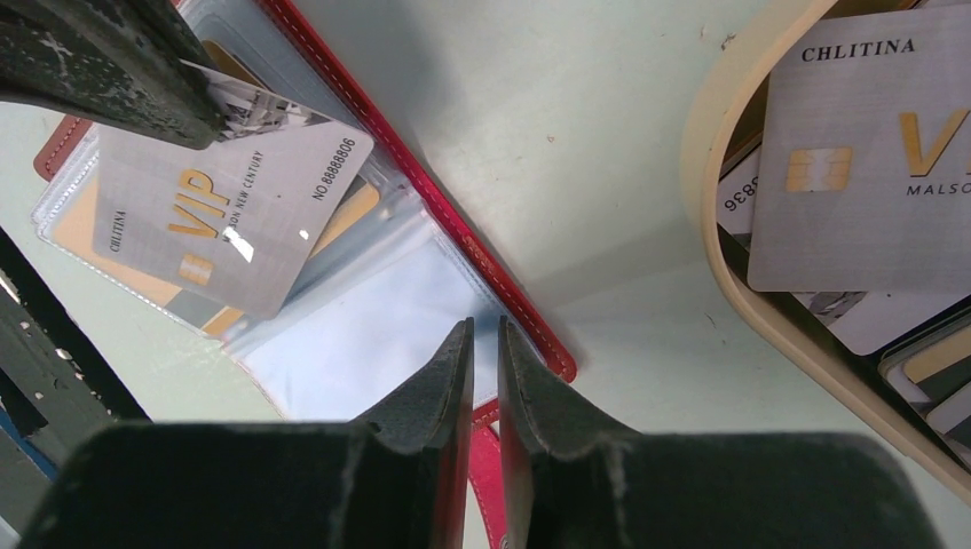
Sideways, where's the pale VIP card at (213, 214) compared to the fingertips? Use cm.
Left: 7.1 cm.
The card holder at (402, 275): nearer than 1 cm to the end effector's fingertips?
No.
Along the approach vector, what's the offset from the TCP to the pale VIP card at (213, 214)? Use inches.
0.5 in.
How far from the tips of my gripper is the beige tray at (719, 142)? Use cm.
8.7 cm.
